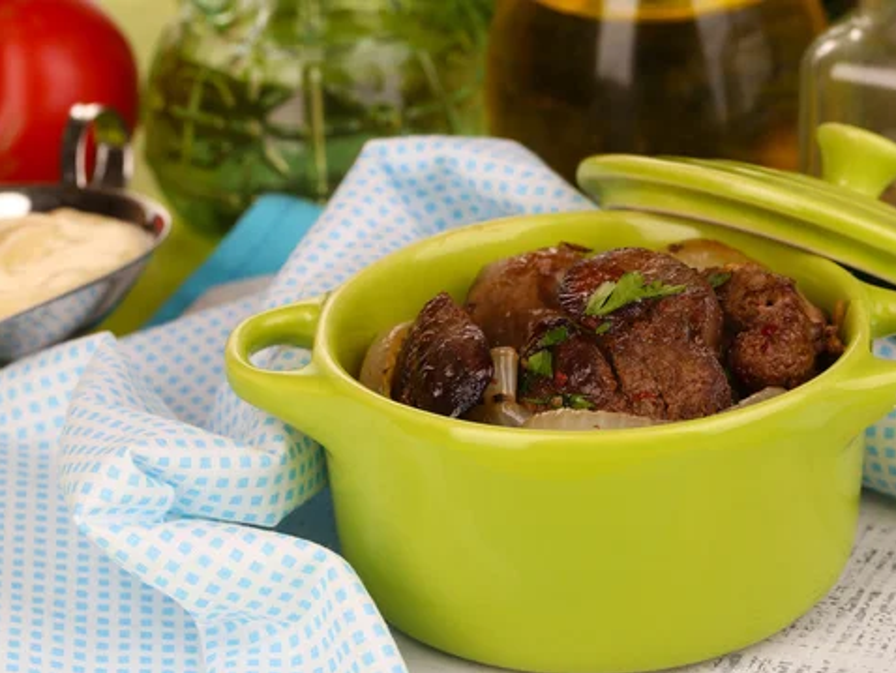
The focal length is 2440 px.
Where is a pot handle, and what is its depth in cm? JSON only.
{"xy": [282, 385], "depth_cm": 48.0}
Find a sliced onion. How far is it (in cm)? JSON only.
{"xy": [587, 420], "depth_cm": 46.9}
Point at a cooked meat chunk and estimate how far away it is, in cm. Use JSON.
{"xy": [655, 332], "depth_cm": 48.3}
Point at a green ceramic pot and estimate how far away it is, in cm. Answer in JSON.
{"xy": [587, 497], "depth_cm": 45.2}
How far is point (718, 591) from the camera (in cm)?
47.0
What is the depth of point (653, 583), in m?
0.464
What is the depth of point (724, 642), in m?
0.478
